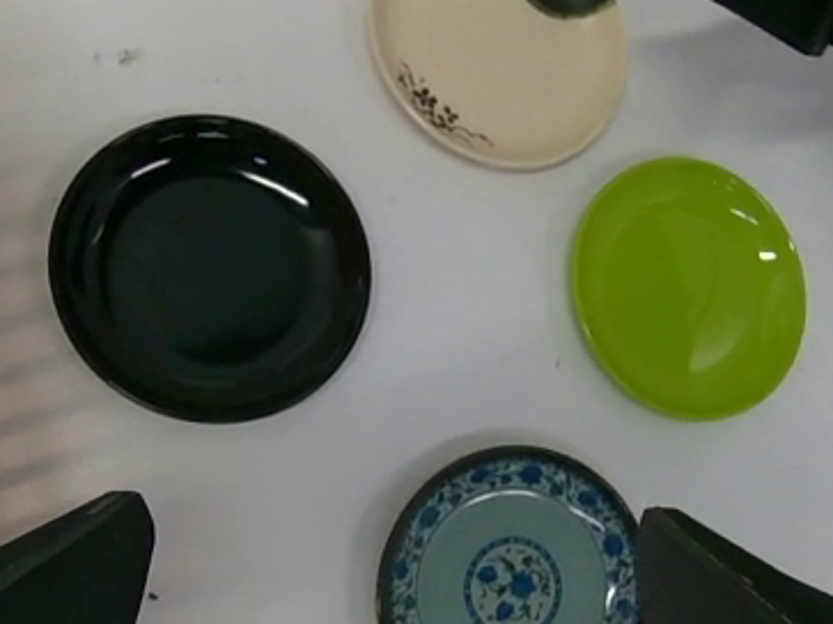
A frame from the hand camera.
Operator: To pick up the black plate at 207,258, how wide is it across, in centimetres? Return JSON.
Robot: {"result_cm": 14.7}
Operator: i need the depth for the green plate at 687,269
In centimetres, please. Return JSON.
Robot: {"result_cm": 51.7}
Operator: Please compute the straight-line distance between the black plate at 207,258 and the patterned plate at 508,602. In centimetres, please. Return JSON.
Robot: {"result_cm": 22.9}
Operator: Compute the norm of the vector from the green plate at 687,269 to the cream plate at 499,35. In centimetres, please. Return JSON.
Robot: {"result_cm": 17.0}
